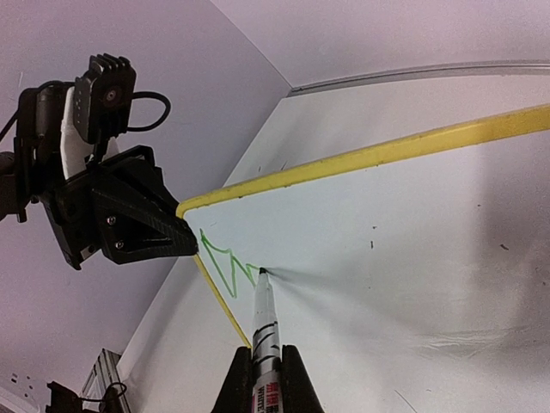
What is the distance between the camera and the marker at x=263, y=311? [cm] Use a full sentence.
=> Looking through the camera, the marker at x=263, y=311 is about 11.1 cm away.
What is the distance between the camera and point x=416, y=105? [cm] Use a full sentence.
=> Looking through the camera, point x=416, y=105 is about 36.2 cm away.
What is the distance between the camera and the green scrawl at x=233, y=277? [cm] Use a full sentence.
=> Looking through the camera, the green scrawl at x=233, y=277 is about 16.9 cm away.
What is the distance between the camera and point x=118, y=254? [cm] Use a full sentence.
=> Looking through the camera, point x=118, y=254 is about 19.7 cm away.
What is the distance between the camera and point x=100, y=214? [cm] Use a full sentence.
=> Looking through the camera, point x=100, y=214 is about 18.2 cm away.
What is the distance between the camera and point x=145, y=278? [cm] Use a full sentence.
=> Looking through the camera, point x=145, y=278 is about 56.5 cm away.
